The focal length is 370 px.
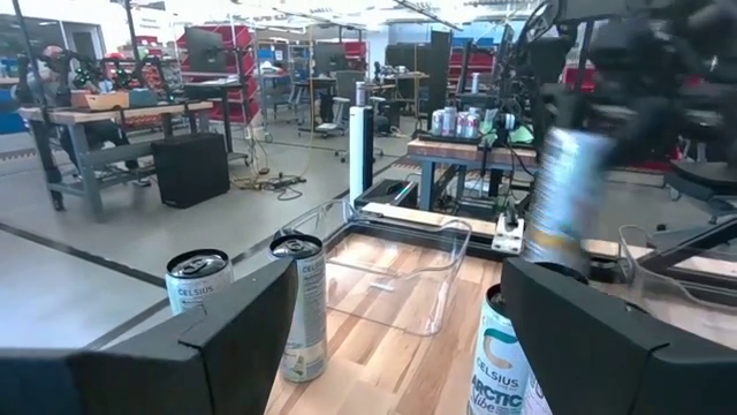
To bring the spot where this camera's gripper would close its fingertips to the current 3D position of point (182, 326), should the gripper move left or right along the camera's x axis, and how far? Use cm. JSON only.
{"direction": "left", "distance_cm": 4.3}

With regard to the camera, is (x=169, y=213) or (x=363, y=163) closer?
(x=363, y=163)

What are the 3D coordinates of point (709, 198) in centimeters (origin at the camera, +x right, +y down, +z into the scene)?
(212.0, -7.3, 230.6)

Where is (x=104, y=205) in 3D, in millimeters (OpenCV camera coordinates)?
(-2403, -43, 3328)

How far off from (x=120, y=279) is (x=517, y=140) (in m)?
2.37

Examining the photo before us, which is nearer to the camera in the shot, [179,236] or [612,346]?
[612,346]

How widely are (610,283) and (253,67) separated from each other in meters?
4.80

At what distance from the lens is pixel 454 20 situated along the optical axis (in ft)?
14.42

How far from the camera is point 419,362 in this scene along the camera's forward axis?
44.1 cm

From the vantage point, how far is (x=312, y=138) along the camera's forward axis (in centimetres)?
543.6

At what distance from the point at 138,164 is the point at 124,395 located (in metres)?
4.03

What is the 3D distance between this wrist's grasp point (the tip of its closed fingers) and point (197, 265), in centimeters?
28.5

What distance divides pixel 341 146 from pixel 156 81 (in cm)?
238.9

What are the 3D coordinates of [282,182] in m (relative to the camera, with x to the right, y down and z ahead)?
(-0.920, -0.290, 3.896)

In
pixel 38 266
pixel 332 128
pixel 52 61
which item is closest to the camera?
pixel 38 266

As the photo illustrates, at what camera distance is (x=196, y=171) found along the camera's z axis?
3343 mm

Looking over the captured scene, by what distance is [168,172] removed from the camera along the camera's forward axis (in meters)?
3.22

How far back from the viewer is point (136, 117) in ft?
10.25

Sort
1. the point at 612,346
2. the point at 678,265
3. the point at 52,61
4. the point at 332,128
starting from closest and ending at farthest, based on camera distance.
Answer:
the point at 612,346 < the point at 678,265 < the point at 52,61 < the point at 332,128

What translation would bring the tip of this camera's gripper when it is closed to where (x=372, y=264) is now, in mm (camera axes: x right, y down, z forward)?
(-7, 76, 548)

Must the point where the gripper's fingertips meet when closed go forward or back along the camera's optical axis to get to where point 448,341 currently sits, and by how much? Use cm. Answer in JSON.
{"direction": "forward", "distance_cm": 36.4}

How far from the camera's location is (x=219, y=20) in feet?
14.49

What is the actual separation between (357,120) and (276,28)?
121.73 inches

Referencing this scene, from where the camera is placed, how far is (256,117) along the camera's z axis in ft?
15.70

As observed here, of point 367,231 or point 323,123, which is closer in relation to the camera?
point 367,231

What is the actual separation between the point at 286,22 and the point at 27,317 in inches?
167.34

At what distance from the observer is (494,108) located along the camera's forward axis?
1793mm
